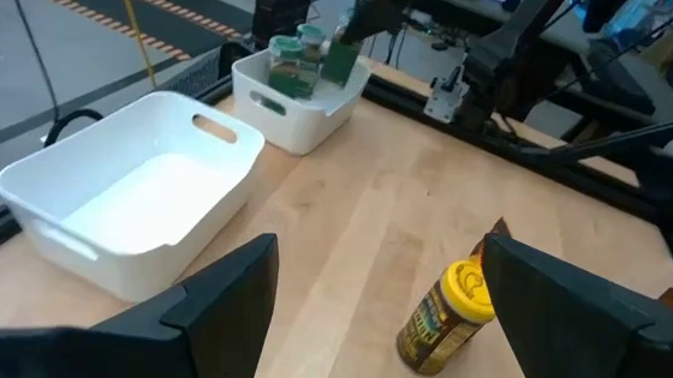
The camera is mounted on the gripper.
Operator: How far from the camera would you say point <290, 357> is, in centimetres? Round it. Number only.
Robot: 33
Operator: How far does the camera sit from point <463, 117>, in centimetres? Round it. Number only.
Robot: 68
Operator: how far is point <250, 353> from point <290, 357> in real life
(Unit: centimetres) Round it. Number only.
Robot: 27
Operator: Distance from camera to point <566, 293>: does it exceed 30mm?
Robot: Yes
